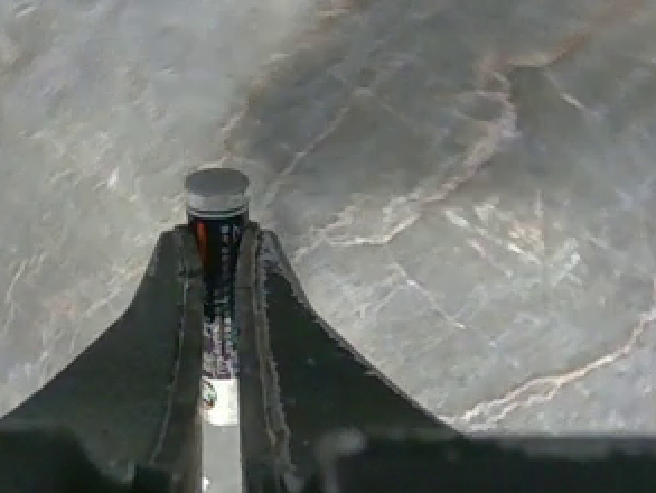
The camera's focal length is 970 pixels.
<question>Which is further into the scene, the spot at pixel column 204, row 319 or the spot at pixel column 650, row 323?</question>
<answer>spot at pixel column 650, row 323</answer>
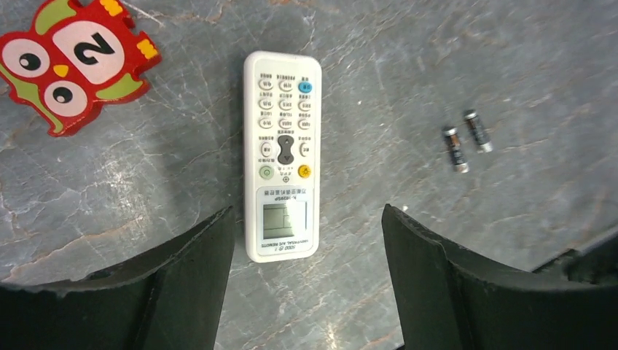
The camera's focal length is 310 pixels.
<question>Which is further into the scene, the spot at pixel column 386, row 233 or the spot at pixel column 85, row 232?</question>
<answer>spot at pixel column 85, row 232</answer>
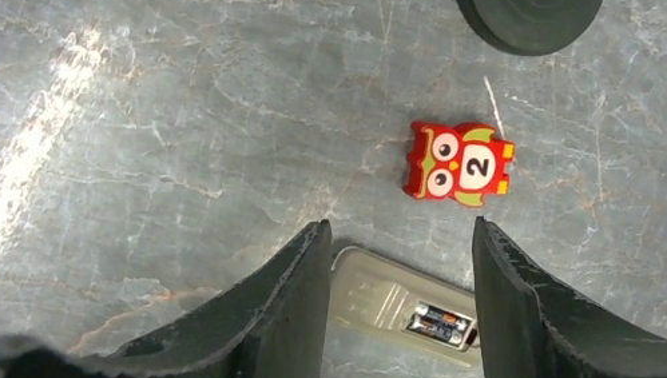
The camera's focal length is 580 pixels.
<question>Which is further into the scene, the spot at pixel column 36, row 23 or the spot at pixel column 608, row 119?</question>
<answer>spot at pixel column 608, row 119</answer>
